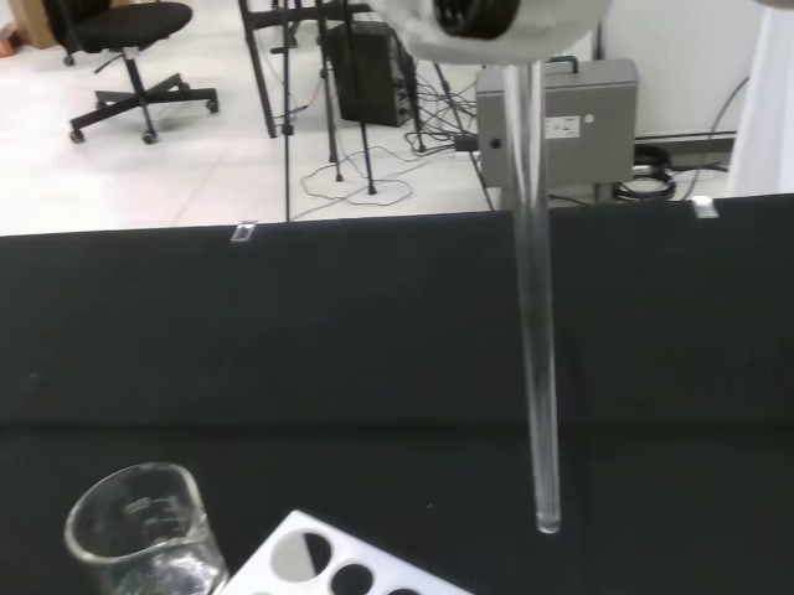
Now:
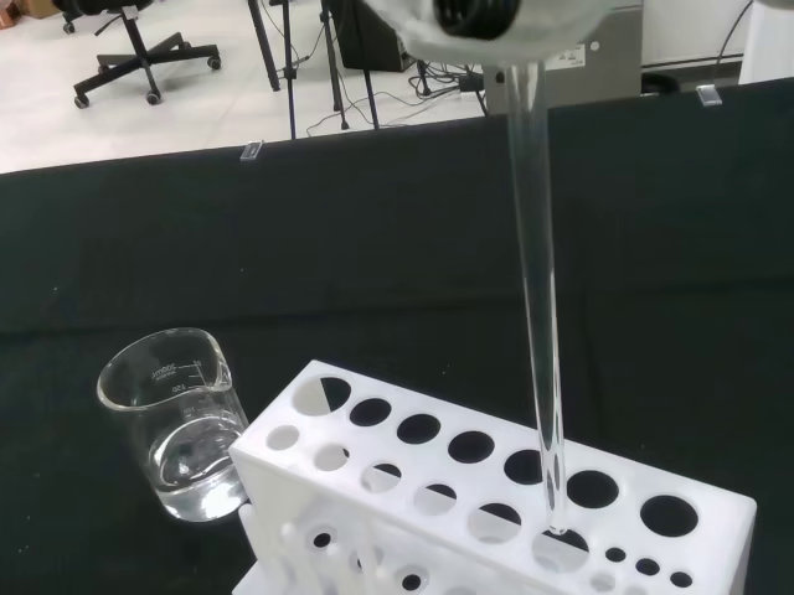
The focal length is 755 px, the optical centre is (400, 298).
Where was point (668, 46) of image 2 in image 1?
[661, 119]
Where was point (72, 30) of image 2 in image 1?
[72, 63]
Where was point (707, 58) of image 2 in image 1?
[699, 134]
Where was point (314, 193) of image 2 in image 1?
[305, 285]
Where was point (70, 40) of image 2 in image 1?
[70, 73]
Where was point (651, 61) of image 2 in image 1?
[644, 133]
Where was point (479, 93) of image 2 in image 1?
[474, 154]
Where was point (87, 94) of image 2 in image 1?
[83, 130]
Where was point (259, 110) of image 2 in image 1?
[255, 156]
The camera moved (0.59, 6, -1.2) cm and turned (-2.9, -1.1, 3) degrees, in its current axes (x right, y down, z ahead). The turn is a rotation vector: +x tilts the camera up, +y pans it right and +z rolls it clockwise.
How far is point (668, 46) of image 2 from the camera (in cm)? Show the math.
In image 1: (661, 119)
Lens distortion: small
Without the rotation = (661, 119) rotated by (2.9, 1.1, -3) degrees = (670, 63)
Disparity in y = 63 - 46 = 17 px
Pixels from centre = 63 - 298 = -235 px
Depth = (focal length * move down - pixels from centre * move ahead) / disparity = (755 * 6 - (-235) * (-1.2)) / 17 = (4530 - 282) / 17 = 4248 / 17 = 249.9 cm
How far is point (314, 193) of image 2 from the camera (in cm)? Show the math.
In image 1: (305, 285)
Lens distortion: small
Without the rotation = (305, 285) rotated by (2.9, 1.1, -3) degrees = (318, 251)
Disparity in y = 251 - 193 = 58 px
Pixels from centre = 251 - 298 = -47 px
Depth = (focal length * move down - pixels from centre * move ahead) / disparity = (755 * 6 - (-47) * (-1.2)) / 58 = (4530 - 56.4) / 58 = 4473.6 / 58 = 77.1 cm
